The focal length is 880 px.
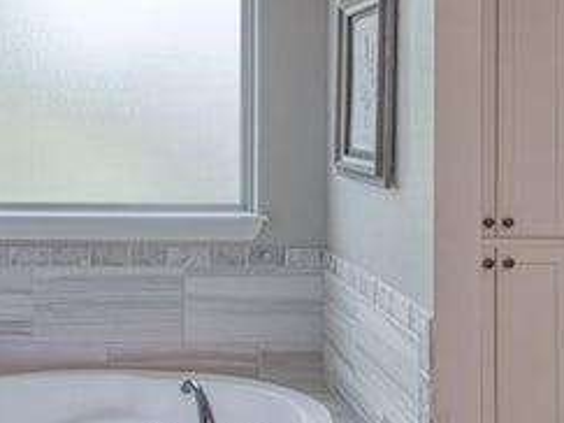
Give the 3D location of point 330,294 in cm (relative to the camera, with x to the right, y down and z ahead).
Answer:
(15, 27, 312)

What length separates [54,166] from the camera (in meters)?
3.09

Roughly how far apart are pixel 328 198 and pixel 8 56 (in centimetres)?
125

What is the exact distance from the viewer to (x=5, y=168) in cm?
306

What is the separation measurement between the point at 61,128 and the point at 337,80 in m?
0.99

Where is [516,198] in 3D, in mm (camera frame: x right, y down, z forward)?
(706, -49, 2880)

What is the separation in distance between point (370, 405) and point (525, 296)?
0.61m

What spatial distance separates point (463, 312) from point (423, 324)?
0.32 feet

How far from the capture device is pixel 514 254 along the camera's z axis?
2.89 m

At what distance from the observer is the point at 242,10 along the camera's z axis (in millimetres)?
3166

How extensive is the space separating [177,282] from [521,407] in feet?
3.77

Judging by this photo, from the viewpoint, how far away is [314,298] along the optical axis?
3207 mm

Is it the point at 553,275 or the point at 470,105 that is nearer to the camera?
the point at 470,105

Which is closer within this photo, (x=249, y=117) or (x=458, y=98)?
(x=458, y=98)

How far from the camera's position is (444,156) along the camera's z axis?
7.16 ft

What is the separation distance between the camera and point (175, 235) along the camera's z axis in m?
3.11

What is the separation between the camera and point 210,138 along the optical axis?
3192mm

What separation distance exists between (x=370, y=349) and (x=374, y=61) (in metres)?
0.83

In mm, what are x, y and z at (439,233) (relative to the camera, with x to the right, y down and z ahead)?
(364, 46, 2200)

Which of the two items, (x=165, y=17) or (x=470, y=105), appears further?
(x=165, y=17)

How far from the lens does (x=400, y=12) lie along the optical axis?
2.40 meters
